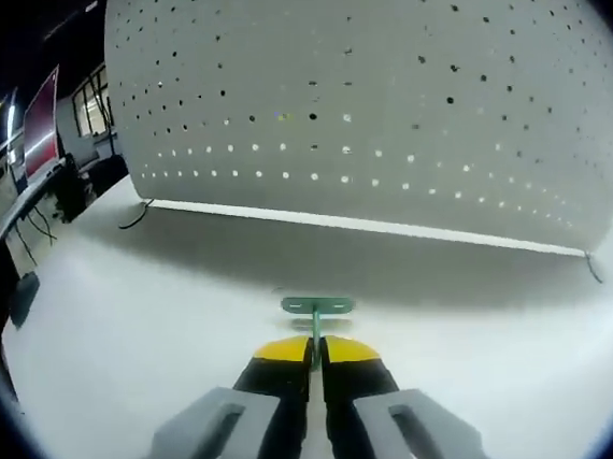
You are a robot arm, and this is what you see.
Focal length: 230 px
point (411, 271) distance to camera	6.6 in
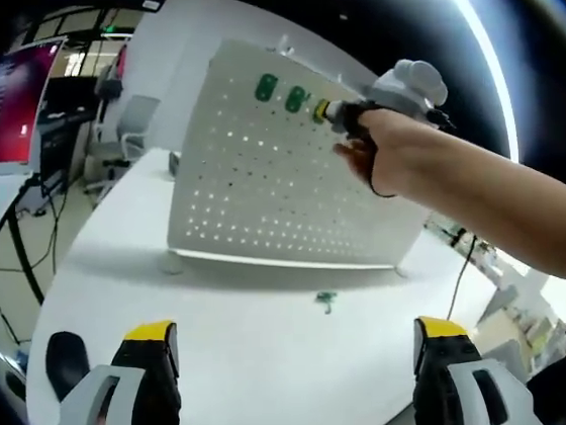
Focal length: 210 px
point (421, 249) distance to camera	40.8 in
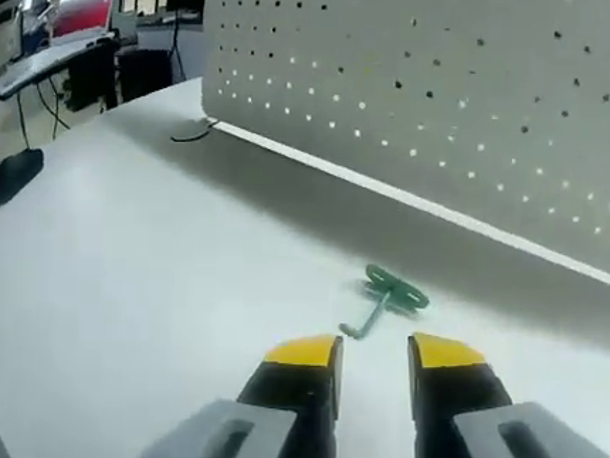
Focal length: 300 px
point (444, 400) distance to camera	2.6 in
